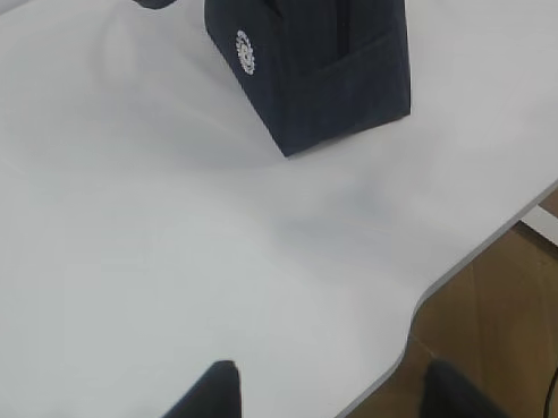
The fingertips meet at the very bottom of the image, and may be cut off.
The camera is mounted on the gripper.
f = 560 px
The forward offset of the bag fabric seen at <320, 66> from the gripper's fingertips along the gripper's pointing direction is 347 mm.
